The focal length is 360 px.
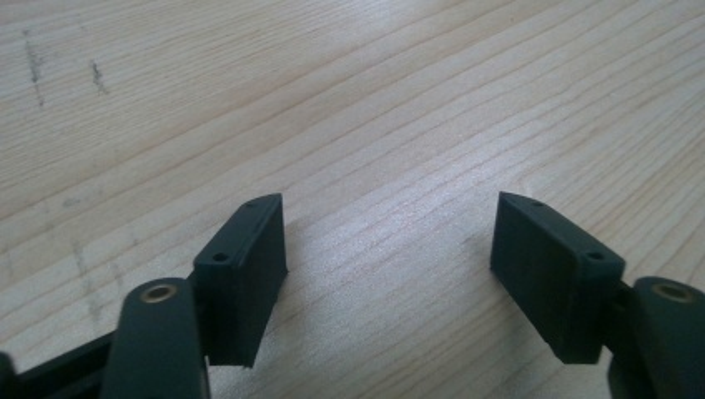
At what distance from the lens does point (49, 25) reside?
0.484ft

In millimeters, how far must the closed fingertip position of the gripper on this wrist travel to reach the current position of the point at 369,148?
28

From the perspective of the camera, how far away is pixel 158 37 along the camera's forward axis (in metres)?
0.144

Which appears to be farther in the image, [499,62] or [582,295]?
[499,62]

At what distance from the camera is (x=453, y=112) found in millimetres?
131

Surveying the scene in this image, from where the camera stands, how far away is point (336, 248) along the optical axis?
0.112m

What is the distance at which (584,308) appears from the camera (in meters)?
0.065

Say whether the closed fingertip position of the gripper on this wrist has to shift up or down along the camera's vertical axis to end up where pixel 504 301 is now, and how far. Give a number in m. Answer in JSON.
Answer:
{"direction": "down", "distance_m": 0.024}

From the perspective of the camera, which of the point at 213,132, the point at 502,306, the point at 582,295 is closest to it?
the point at 582,295

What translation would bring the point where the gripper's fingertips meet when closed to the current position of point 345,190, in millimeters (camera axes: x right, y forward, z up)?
(-13, 7, 9)

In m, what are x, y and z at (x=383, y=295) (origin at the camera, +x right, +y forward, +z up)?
(0.010, 0.107, -0.029)

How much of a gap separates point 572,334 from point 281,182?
0.090 meters

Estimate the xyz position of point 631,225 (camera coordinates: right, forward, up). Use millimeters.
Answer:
(91, 115, -9)

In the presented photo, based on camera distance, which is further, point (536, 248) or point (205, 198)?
point (205, 198)

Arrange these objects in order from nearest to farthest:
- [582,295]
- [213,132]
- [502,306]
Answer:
[582,295]
[502,306]
[213,132]

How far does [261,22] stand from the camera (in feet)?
0.483

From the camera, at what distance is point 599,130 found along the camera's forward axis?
0.128 m

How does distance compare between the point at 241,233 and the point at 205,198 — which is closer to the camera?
the point at 241,233

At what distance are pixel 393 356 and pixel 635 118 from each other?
0.122 metres

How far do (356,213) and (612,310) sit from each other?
0.234 ft

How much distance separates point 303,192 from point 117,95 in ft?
0.267

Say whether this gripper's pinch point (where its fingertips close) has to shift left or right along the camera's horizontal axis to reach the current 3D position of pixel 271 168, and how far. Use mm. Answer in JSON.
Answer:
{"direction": "left", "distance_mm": 38}

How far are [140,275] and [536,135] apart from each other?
0.457ft

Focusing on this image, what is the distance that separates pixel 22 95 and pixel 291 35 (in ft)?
0.339

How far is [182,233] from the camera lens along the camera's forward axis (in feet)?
0.374

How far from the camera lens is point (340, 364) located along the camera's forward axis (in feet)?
0.328

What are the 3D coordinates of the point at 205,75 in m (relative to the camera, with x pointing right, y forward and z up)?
(-0.056, 0.137, 0.047)
